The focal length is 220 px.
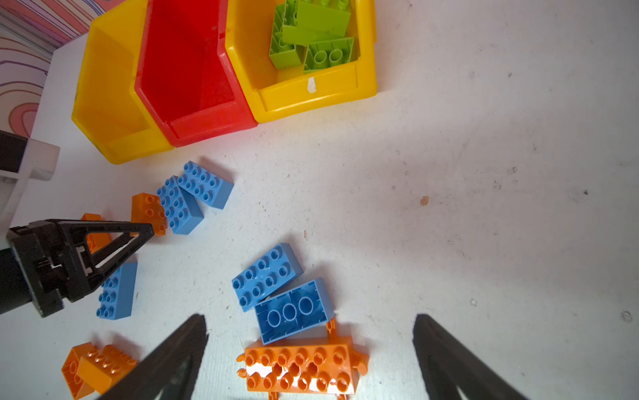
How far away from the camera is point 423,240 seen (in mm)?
186

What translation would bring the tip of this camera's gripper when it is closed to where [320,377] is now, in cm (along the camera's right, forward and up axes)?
(0.7, 7.6, -7.6)

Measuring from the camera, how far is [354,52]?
0.217 m

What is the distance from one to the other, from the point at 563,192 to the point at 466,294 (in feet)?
0.320

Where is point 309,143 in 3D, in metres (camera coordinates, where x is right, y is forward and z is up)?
(-0.001, 0.243, 0.057)

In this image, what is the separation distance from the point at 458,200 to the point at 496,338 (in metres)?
0.095

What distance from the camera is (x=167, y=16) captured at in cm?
28.3

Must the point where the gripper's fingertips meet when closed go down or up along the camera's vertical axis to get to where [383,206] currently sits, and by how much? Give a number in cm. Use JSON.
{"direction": "up", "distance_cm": 4.5}

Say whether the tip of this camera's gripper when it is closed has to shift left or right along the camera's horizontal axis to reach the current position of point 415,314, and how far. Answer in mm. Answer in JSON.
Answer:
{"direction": "right", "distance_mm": 83}

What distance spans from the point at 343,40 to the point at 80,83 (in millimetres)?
340

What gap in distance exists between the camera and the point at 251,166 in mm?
264

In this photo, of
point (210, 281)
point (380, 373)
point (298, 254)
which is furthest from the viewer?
point (210, 281)

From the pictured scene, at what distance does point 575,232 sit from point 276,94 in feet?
0.833

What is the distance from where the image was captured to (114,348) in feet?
0.910

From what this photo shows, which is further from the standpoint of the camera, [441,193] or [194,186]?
[194,186]

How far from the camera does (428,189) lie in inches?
7.60

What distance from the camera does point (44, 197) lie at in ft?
1.366

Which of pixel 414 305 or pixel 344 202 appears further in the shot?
pixel 344 202

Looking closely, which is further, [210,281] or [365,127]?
[210,281]

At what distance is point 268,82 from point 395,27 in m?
0.145

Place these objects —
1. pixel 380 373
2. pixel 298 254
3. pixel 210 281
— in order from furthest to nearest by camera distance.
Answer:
pixel 210 281
pixel 298 254
pixel 380 373

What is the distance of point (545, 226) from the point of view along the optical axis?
16.1 cm

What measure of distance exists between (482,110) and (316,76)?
0.479ft

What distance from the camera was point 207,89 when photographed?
1.025 ft

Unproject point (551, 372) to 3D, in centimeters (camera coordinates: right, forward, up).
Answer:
(15.8, 14.6, -10.5)

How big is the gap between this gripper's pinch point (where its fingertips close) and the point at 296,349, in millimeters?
113

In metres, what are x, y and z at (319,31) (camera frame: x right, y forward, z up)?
(0.009, 0.221, 0.154)
